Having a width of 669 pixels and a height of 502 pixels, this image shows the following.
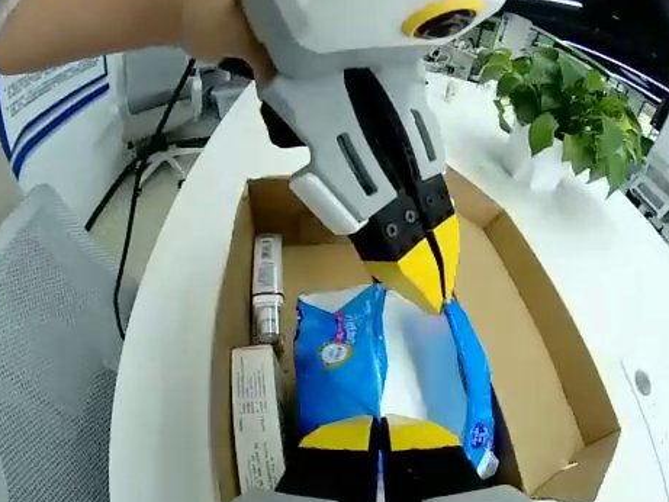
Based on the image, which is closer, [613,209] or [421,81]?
[421,81]

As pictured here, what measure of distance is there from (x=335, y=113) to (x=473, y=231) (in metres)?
0.294

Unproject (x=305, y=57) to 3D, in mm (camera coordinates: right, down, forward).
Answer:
(-11, -61, 83)

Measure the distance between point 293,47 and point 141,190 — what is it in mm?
2137

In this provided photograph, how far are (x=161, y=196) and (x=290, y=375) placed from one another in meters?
1.864

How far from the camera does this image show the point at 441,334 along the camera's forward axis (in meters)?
0.145

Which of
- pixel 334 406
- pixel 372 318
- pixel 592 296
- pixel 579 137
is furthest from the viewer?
pixel 579 137

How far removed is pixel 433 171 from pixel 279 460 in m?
0.170

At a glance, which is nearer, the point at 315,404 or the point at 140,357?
the point at 315,404

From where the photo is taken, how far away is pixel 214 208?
0.396 metres

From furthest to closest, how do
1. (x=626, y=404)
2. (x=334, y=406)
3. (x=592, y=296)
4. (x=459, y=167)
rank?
(x=459, y=167) > (x=592, y=296) > (x=626, y=404) > (x=334, y=406)

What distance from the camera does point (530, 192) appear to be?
0.509 meters

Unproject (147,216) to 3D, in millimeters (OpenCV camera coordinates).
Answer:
(-1112, -225, 1559)

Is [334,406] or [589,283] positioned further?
[589,283]

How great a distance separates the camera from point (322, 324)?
0.150 meters

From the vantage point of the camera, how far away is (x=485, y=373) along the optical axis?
13.3cm

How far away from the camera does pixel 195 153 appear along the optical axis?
6.500ft

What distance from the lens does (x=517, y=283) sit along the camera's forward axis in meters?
0.298

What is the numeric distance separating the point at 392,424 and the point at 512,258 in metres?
0.293

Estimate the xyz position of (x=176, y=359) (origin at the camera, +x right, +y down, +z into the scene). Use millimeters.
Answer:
(-148, 92, 240)

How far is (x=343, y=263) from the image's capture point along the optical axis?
329mm

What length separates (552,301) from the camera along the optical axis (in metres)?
0.254

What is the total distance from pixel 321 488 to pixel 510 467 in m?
0.127
